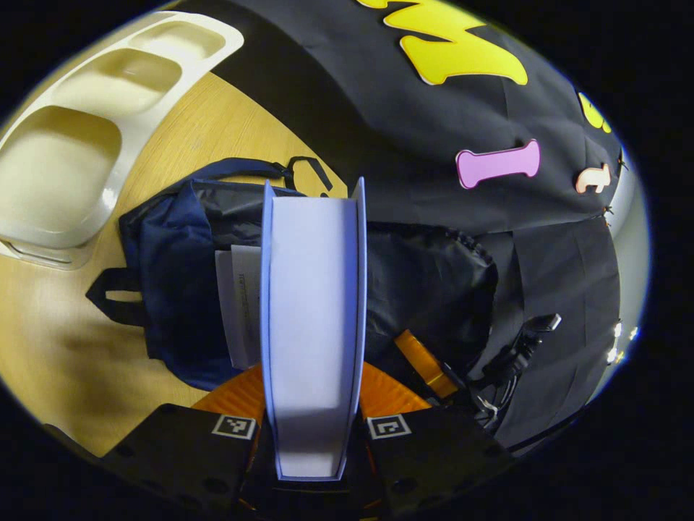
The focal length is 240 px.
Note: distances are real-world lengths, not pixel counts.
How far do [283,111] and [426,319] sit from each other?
0.516 m

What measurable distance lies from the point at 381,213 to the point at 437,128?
0.324 m

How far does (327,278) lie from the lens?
9.5cm

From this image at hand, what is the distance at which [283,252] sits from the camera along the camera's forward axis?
93mm

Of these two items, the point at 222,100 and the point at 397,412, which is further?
the point at 222,100

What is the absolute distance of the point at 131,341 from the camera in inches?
6.89

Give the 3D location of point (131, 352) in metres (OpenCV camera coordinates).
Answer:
(-0.268, 0.136, 0.173)

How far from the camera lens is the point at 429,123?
42.2 centimetres

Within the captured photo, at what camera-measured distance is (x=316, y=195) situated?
50.4 cm

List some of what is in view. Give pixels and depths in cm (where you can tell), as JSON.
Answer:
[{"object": "table", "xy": [37, 347]}, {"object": "dark blue schoolbag", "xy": [171, 283]}, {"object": "book", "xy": [312, 303], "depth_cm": 9.3}, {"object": "cream bookshelf", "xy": [59, 160]}, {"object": "bag strap", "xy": [113, 296]}]

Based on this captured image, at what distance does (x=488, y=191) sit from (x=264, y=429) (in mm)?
727

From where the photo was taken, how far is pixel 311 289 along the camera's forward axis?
94mm

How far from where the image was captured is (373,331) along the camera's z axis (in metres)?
0.261

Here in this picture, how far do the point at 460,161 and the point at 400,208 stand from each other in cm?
23.8

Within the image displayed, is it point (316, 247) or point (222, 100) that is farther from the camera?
point (222, 100)

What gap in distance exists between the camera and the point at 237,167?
0.278m

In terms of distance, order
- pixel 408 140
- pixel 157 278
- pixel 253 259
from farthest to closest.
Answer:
pixel 408 140 > pixel 253 259 > pixel 157 278

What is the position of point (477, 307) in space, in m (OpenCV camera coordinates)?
(0.166, 0.065, 0.250)
